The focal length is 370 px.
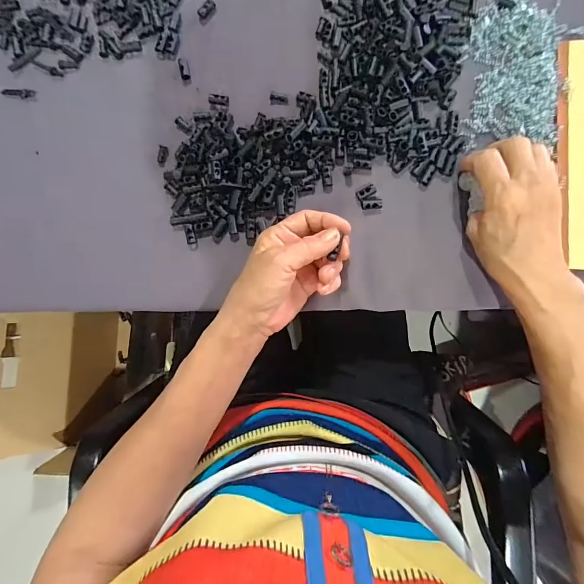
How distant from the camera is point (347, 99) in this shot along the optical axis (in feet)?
1.098

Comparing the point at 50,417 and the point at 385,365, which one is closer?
the point at 385,365

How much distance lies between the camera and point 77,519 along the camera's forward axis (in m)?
0.278

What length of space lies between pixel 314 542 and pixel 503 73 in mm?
409

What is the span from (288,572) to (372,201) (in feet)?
0.908

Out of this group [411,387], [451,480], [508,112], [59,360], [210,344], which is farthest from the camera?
[59,360]

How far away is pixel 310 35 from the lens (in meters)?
0.342

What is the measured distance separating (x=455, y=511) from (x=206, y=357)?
46.0cm

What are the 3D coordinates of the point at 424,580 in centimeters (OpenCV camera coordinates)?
(7.5, 16.3, 22.6)

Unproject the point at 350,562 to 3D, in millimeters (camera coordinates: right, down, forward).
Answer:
(34, 157, 231)

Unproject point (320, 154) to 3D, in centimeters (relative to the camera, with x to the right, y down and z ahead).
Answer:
(2.6, -13.0, 33.7)

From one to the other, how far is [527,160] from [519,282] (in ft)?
0.315

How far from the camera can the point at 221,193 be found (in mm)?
336

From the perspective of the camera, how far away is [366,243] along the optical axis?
1.134 ft

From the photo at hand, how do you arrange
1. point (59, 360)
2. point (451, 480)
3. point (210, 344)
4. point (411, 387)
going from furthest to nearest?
point (59, 360), point (451, 480), point (411, 387), point (210, 344)

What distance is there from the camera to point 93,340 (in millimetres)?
751

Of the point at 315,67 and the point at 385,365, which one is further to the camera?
the point at 385,365

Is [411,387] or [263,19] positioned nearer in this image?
[263,19]

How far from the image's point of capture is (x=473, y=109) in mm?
335

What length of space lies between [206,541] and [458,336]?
758 mm

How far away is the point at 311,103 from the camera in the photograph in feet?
1.100

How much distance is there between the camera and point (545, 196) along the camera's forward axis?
28.1cm

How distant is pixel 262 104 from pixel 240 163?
6.9cm
